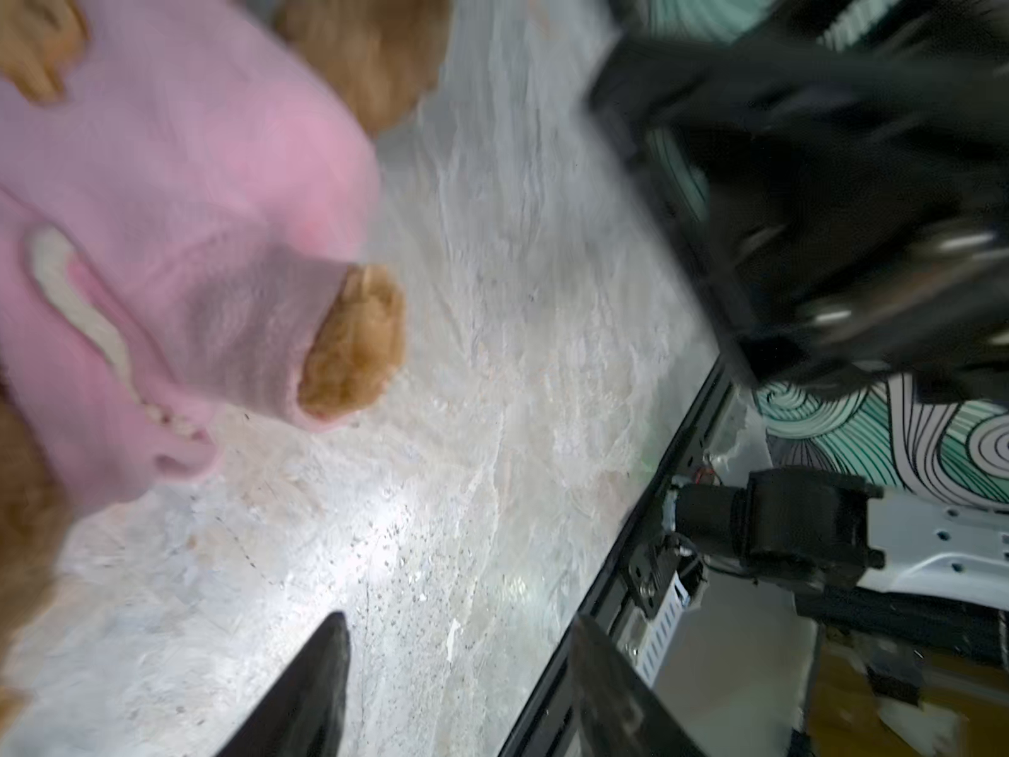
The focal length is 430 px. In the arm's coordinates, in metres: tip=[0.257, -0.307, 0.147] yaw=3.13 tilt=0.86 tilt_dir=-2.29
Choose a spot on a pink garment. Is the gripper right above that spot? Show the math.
Pink garment: at (197, 166)
Spot straight below the gripper: (277, 540)
Gap right in the picture ≈ -0.052 m
Gap up in the picture ≈ 0.111 m
Picture right, in the arm's axes = (cos(yaw), sin(yaw)) = (cos(3.13), sin(3.13)) = (-1.000, 0.012)
Picture up, in the arm's axes = (-sin(yaw), cos(yaw)) = (-0.012, -1.000)
Move = gap right · picture right + gap up · picture up = -0.052 · (-1.000, 0.012) + 0.111 · (-0.012, -1.000) = (0.051, -0.112) m
New position = tip + move = (0.257, -0.307) + (0.051, -0.112) = (0.308, -0.419) m
Length of the move = √(0.051² + (-0.112)²) = 0.123 m
Lined up (within 0.02 m)? 0.123 ≥ 0.02, so no
